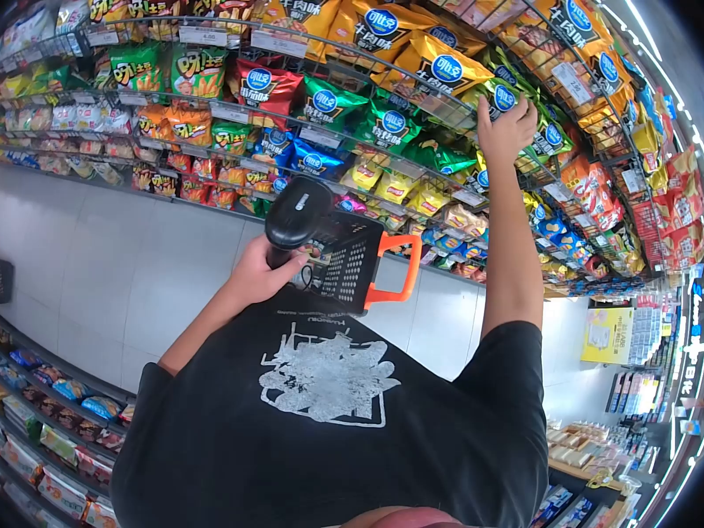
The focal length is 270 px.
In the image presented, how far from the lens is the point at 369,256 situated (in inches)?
43.64

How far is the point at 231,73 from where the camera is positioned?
537mm

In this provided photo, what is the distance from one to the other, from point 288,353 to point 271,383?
2.83 inches

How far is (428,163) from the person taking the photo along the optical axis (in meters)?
0.642

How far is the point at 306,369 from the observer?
309mm

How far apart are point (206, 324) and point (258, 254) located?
13.6 cm

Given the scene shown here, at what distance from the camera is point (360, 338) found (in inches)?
15.92

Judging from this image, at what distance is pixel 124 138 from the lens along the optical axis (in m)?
0.634

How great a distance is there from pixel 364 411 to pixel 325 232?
121.3 cm

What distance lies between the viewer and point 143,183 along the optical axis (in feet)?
3.340

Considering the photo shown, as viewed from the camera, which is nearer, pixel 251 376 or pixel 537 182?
pixel 251 376

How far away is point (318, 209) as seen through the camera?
13.01 inches

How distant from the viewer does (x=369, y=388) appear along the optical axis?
28.8cm

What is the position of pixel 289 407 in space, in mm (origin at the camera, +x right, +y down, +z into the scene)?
(-60, 141, 234)

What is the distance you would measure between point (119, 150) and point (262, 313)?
1.084 meters

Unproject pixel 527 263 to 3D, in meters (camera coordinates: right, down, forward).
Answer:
(0.264, 0.000, 0.345)

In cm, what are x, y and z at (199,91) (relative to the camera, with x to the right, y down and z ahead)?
(-36.2, -42.0, 47.9)

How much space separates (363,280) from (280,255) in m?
0.731

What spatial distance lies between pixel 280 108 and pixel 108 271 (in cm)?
141.6
